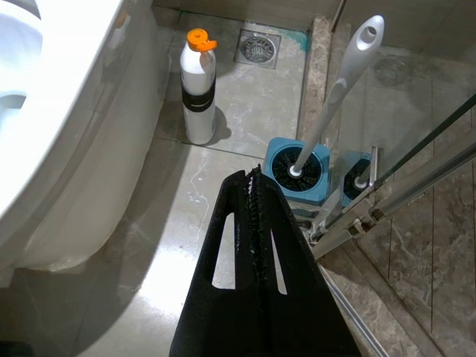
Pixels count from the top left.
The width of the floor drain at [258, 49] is 0.097 m.
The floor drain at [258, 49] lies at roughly 0.846 m from the camera.
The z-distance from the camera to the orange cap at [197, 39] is 0.511 m.
